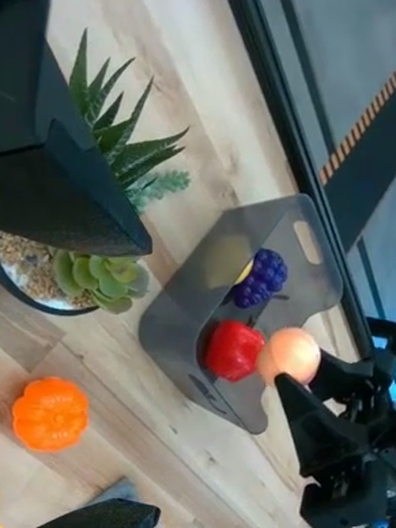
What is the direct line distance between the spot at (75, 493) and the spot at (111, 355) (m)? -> 0.118
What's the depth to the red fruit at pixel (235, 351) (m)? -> 0.405
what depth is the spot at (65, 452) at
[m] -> 0.338
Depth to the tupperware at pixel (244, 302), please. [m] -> 0.442
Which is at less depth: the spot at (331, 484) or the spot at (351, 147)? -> spot at (331, 484)
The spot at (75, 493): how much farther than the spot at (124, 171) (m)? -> 0.099
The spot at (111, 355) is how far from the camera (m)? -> 0.366
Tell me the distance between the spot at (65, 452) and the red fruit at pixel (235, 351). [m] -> 0.171
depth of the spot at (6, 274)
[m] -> 0.250
